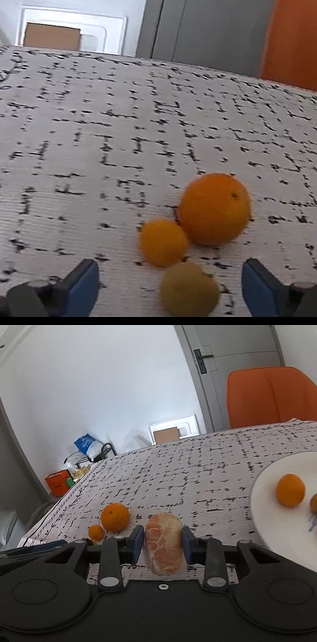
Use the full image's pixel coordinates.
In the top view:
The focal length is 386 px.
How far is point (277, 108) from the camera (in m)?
0.42
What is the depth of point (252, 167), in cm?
29.4
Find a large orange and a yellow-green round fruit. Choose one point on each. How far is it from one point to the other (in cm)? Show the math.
Large orange: at (214, 209), depth ≈ 20.2 cm
Yellow-green round fruit: at (188, 291), depth ≈ 16.6 cm
Difference in the image plane ≈ 3.7 cm
Depth difference = 20.2 - 16.6 = 3.6 cm
Distance = sqrt(difference in the image plane^2 + depth difference^2) = sqrt(3.7^2 + 3.6^2) = 5.2 cm
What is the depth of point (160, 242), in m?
0.19
